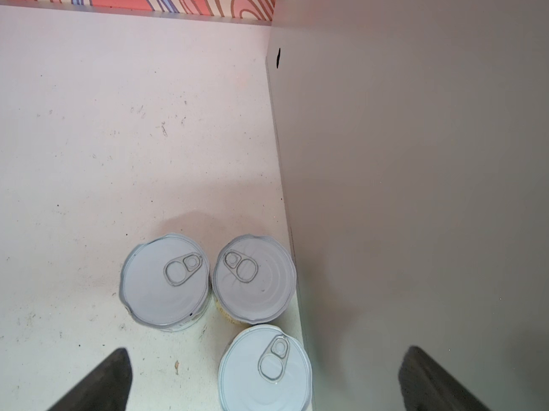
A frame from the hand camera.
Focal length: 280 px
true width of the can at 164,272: 72 mm
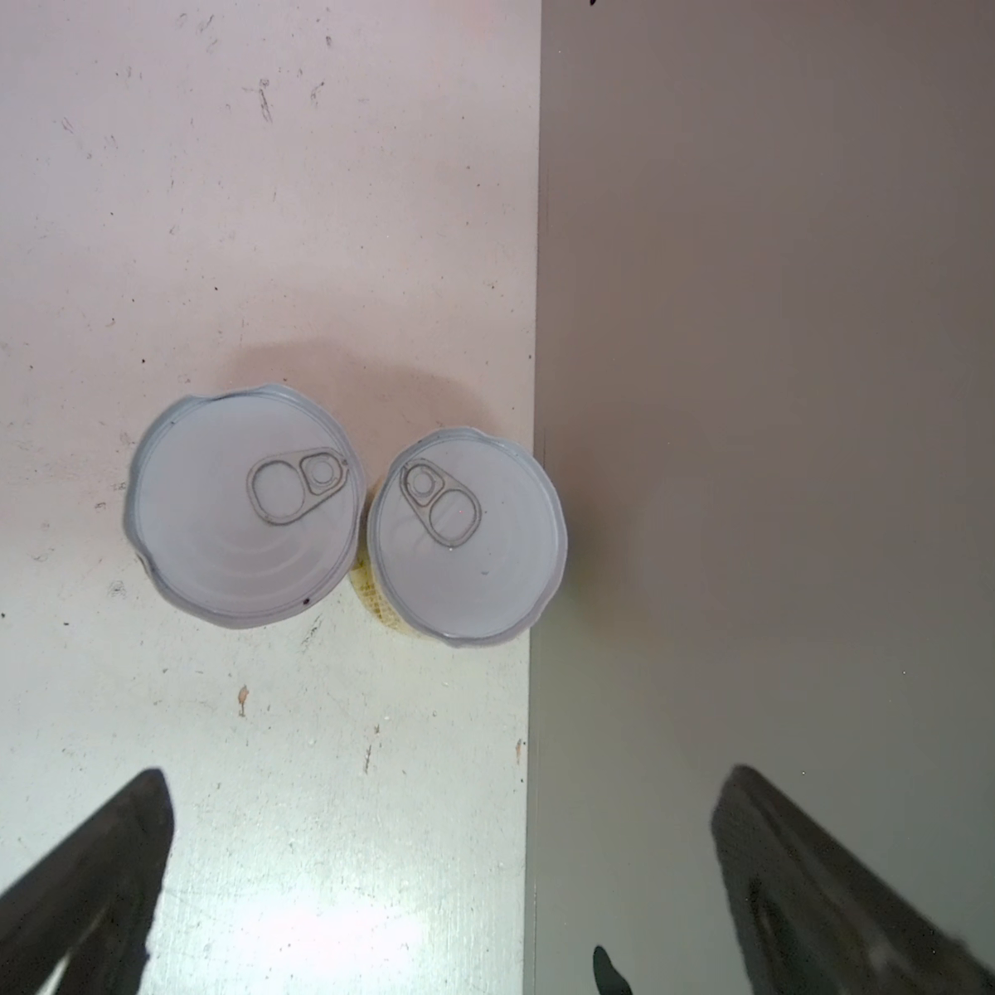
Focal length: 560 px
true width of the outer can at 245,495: 74 mm
